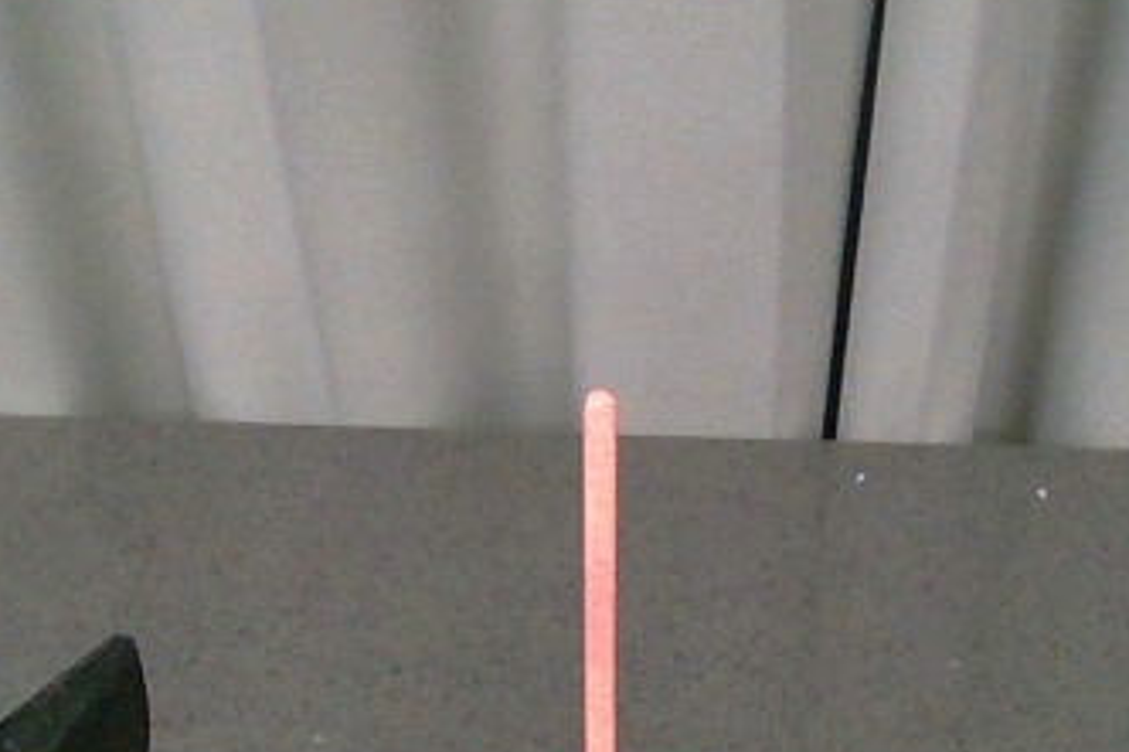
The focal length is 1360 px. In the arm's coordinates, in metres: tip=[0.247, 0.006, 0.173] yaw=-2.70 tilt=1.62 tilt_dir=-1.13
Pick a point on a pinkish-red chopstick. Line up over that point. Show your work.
Pinkish-red chopstick: at (600, 423)
Going straight down, the gripper lands: below the picture
Error right in the picture ≈ -0.004 m
Error up in the picture ≈ 0.172 m
Picture right, in the arm's axes = (cos(yaw), sin(yaw)) = (cos(-2.70), sin(-2.70)) = (-0.904, -0.427)
Picture up, in the arm's axes = (-sin(yaw), cos(yaw)) = (0.427, -0.904)
Move = error right × picture right + error up × picture up = -0.004 × (-0.904, -0.427) + 0.172 × (0.427, -0.904) = (0.077, -0.154) m
New position = tip + move = (0.247, 0.006) + (0.077, -0.154) = (0.324, -0.148) m
Distance to move = √(0.077² + (-0.154)²) = 0.172 m
Lined up before the move (within 0.02 m)? 0.172 ≥ 0.02, so no
